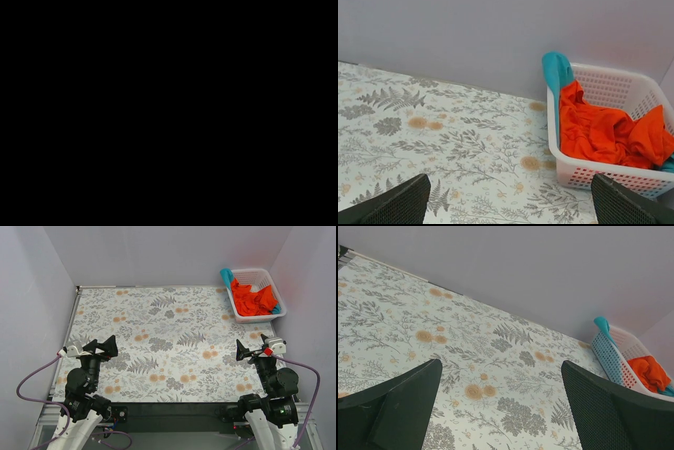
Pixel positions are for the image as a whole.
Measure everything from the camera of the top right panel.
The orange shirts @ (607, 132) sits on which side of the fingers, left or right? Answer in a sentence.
From the hand's current position, the orange shirts @ (607, 132) is to the right.
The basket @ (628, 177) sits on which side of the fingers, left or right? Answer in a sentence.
From the hand's current position, the basket @ (628, 177) is to the right.
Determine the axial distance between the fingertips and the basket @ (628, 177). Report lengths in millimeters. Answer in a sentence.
Projected onto the approach axis, the distance from the fingertips to the basket @ (628, 177) comes to 171 millimeters.
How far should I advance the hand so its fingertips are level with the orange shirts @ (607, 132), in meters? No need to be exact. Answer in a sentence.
The along-axis distance from the fingertips to the orange shirts @ (607, 132) works out to 0.29 meters.
